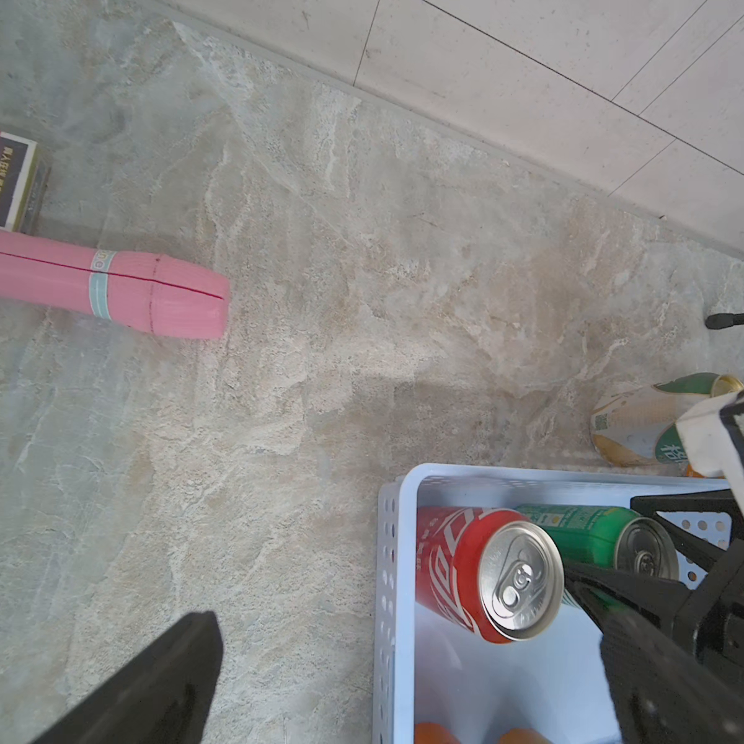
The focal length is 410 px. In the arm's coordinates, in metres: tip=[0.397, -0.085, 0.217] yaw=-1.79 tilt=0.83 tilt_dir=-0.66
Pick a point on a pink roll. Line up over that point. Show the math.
Pink roll: pixel (28, 270)
Where the gripper would land: (284, 550)
Offset right in the picture ≈ -0.144 m
Offset up in the picture ≈ 0.138 m
Picture right, in the arm's axes = (cos(yaw), sin(yaw)) = (cos(-1.79), sin(-1.79)) = (-0.217, -0.976)
Picture up, in the arm's axes = (-sin(yaw), cos(yaw)) = (0.976, -0.217)
Move = offset right × picture right + offset up × picture up = -0.144 × (-0.217, -0.976) + 0.138 × (0.976, -0.217) = (0.166, 0.111) m
Goal = tip + move = (0.397, -0.085) + (0.166, 0.111) = (0.563, 0.026) m
Distance to move = √(0.166² + 0.111²) = 0.200 m
Lined up before the move (within 0.02 m)? 0.200 ≥ 0.02, so no
